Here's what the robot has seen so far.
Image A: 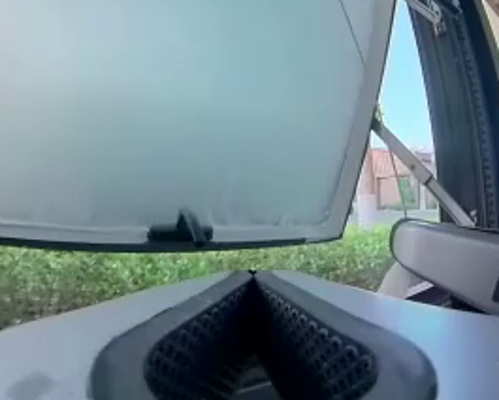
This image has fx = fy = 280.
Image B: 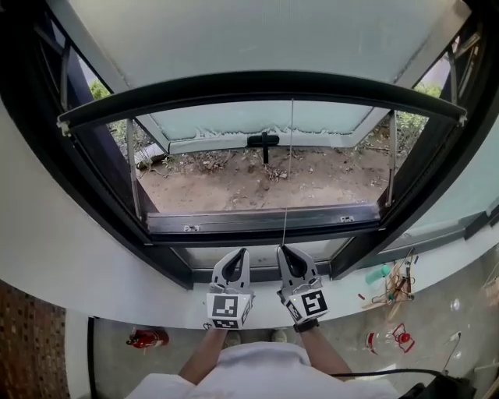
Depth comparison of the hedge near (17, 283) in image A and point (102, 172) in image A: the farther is the hedge near (17, 283) in image A.
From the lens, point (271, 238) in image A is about 61.4 cm away.
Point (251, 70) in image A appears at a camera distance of 47.8 cm.
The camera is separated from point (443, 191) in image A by 47.4 cm.
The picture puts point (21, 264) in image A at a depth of 91.3 cm.
